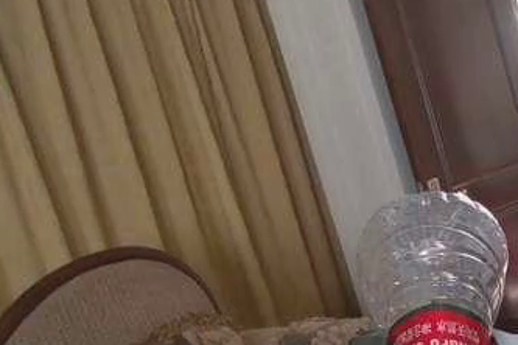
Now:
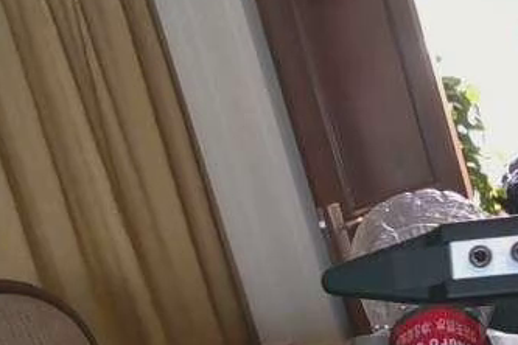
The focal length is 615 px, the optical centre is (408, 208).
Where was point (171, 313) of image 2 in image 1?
[278, 282]
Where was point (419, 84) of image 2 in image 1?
[514, 59]
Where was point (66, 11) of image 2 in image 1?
[181, 0]
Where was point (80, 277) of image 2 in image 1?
[198, 247]
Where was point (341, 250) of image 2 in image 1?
hidden
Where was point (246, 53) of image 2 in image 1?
[348, 34]
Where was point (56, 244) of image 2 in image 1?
[177, 217]
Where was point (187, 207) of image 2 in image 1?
[290, 183]
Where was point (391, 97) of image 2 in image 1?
[487, 73]
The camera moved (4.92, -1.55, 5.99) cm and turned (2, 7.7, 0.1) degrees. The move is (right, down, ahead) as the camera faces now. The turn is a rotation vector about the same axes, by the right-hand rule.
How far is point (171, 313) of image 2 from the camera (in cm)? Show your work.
Same point in image 1: (278, 282)
Lens distortion: small
Without the rotation = (278, 282) rotated by (-2, -7.7, -0.1) degrees = (188, 308)
Disparity in x = 188 - 171 = 17 px
Pixels from centre = 188 - 408 = -220 px
Depth = (focal length * move right - pixels from centre * move ahead) / disparity = (615 * 4.92 - (-220) * 5.99) / 17 = (3025.8 - (-1317.8)) / 17 = 4343.6 / 17 = 255.5 cm
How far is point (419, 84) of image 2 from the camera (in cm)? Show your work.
Same point in image 1: (514, 59)
Lens distortion: small
Without the rotation = (514, 59) rotated by (-2, -7.7, -0.1) degrees = (430, 83)
Disparity in x = 430 - 419 = 11 px
Pixels from centre = 430 - 408 = 22 px
Depth = (focal length * move right - pixels from centre * move ahead) / disparity = (615 * 4.92 - 22 * 5.99) / 11 = (3025.8 - 131.78) / 11 = 2894.02 / 11 = 263.1 cm
